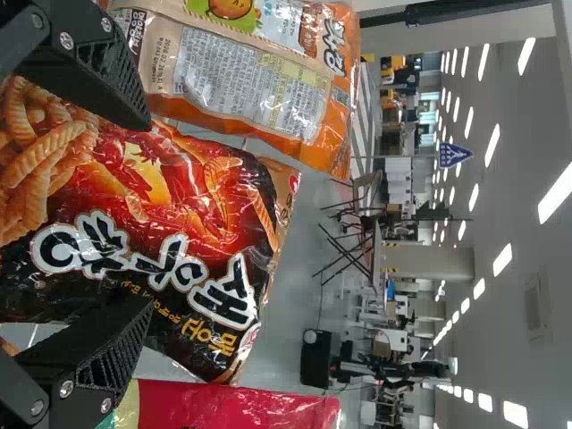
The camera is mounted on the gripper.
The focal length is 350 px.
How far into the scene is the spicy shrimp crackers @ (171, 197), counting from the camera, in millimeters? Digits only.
206

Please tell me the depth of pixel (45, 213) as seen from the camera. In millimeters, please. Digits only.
175

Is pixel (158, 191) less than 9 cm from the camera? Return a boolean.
False

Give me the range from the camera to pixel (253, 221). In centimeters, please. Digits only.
23.4

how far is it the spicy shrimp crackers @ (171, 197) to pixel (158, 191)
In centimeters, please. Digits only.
0.8

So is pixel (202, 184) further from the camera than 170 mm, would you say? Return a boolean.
True

